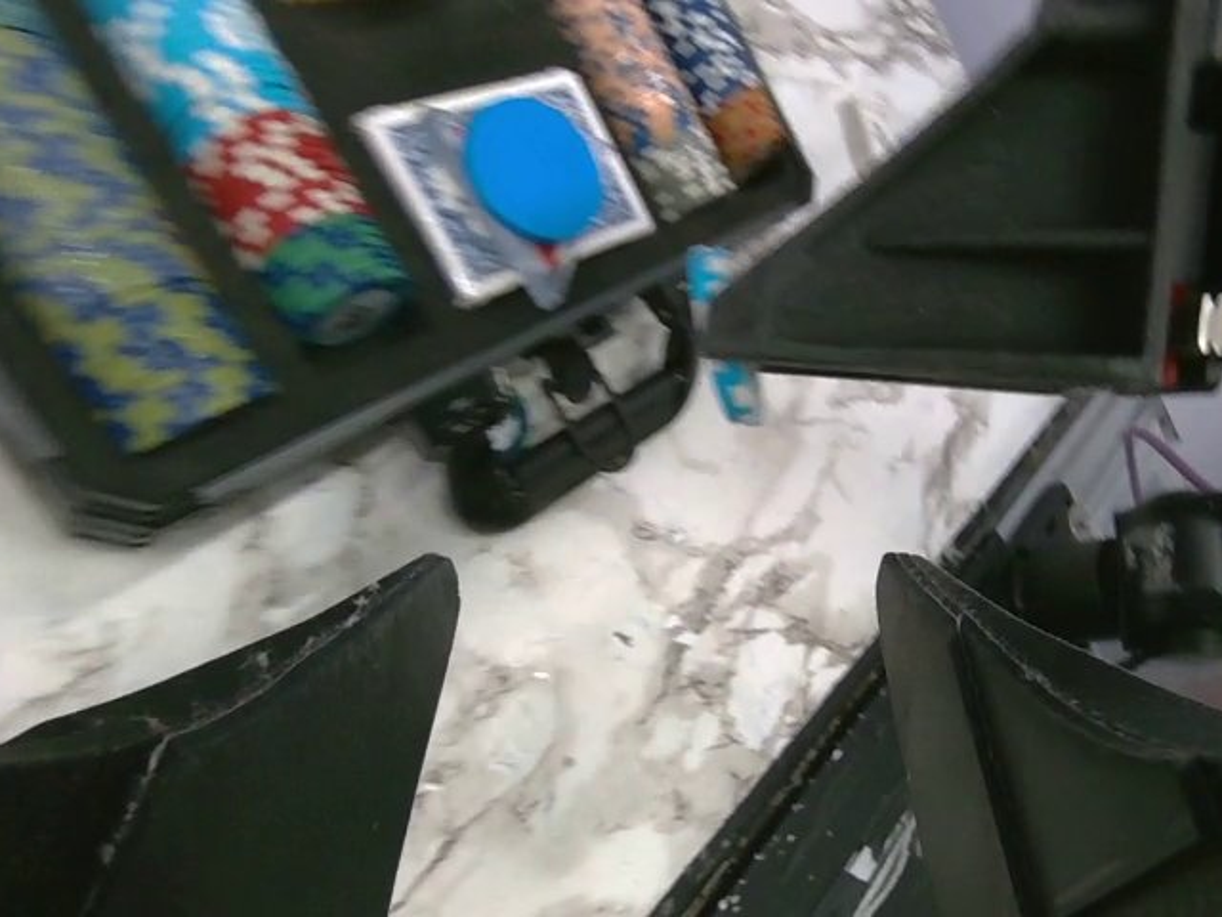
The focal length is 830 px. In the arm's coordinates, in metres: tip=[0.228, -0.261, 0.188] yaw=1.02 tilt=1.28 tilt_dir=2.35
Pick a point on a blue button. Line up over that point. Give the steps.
Blue button: at (531, 161)
Spot straight below the gripper: (362, 651)
Error right in the image ~ 0.009 m
Error up in the image ~ 0.152 m
Image right, in the arm's axes = (cos(yaw), sin(yaw)) = (cos(1.02), sin(1.02)) = (0.523, 0.852)
Image up, in the arm's axes = (-sin(yaw), cos(yaw)) = (-0.852, 0.523)
Move = error right * image right + error up * image up = 0.009 * (0.523, 0.852) + 0.152 * (-0.852, 0.523) = (-0.125, 0.087) m
Goal = tip + move = (0.228, -0.261) + (-0.125, 0.087) = (0.103, -0.174) m
Distance to move = sqrt((-0.125)**2 + 0.087**2) = 0.152 m
Lined up before moving (within 0.02 m)? 0.152 >= 0.02, so no
